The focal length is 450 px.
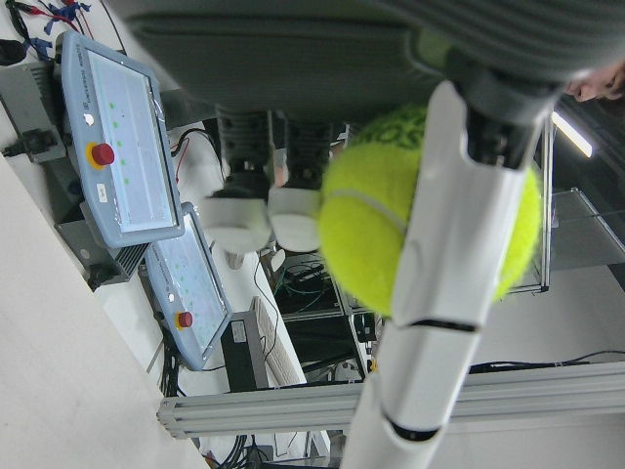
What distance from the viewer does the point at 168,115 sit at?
3.029 feet

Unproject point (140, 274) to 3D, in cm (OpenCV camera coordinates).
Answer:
(-31.0, 7.4, 80.5)

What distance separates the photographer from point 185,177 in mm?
1023

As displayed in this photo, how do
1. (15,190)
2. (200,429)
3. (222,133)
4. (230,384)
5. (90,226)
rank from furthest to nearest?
(230,384)
(200,429)
(90,226)
(15,190)
(222,133)

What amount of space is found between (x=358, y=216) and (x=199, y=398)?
650mm

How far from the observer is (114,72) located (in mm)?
682

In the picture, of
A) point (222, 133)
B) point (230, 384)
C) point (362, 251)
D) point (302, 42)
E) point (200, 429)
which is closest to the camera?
point (302, 42)

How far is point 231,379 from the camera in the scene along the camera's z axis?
3.520ft

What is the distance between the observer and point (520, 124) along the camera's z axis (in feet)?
0.229

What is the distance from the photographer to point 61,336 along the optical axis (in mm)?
522

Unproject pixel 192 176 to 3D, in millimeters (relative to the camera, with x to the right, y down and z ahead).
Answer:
(-285, -132, 1064)

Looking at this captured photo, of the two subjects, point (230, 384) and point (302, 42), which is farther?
point (230, 384)

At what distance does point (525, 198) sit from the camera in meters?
0.098

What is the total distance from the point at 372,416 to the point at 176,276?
32.45 inches

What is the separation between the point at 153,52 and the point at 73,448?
0.566m

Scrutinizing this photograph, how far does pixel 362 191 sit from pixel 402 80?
23mm

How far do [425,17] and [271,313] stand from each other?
1.479 meters

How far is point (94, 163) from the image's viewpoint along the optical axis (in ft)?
1.973

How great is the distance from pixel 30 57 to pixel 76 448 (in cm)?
52.2

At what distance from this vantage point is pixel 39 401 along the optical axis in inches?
18.87

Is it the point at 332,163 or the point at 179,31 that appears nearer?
the point at 179,31

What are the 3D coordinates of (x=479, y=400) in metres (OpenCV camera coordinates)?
(0.210, 0.212, 0.571)

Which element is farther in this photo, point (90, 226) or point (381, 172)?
point (90, 226)
